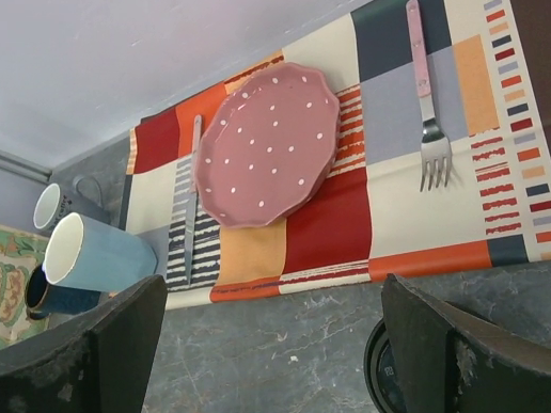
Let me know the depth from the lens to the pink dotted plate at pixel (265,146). 47.4 centimetres
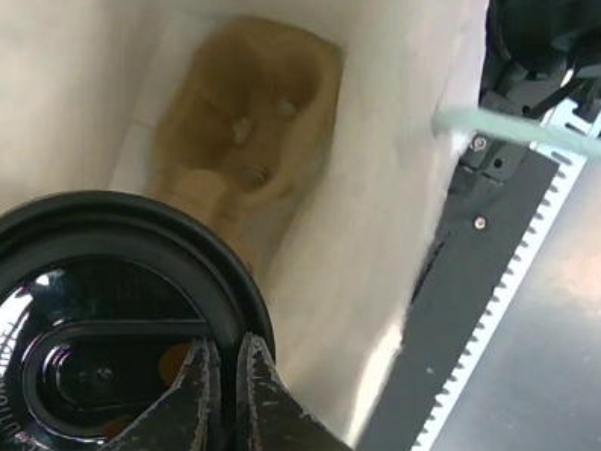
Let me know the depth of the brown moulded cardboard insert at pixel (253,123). 36.8 centimetres
